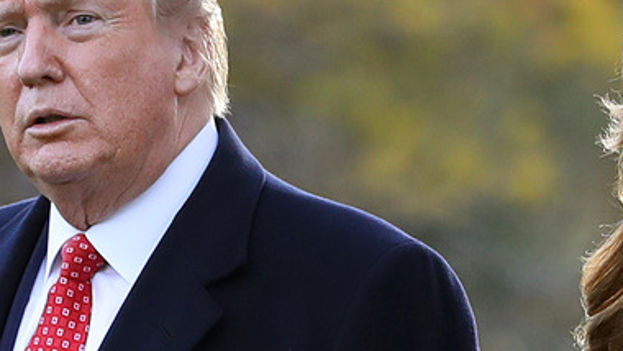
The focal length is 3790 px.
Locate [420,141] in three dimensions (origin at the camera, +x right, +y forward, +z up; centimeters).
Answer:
(71, 2468, 22)

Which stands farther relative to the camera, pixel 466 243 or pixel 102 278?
pixel 466 243

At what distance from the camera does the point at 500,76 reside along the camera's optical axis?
25359 mm

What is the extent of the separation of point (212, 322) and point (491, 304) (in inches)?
780

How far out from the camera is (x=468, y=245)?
84.9ft

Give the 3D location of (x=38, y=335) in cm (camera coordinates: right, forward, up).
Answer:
(-46, 644, -27)

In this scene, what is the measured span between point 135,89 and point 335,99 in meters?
18.2

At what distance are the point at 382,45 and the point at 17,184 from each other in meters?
2.63

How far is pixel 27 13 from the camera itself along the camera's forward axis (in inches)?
251

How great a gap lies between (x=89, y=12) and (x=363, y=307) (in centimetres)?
71

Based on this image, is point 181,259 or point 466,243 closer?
point 181,259

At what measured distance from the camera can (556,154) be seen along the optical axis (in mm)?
25315

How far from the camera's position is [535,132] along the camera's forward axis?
82.1 ft

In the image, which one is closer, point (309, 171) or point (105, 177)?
point (105, 177)

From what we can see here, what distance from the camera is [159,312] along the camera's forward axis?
20.4ft

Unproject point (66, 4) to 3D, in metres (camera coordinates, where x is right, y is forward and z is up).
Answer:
(-0.41, 6.34, 0.29)

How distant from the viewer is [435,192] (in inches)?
956

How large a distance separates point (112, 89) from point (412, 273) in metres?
0.61

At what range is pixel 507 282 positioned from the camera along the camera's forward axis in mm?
25983

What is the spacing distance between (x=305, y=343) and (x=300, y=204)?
19.1 inches

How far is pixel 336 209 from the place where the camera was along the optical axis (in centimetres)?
649
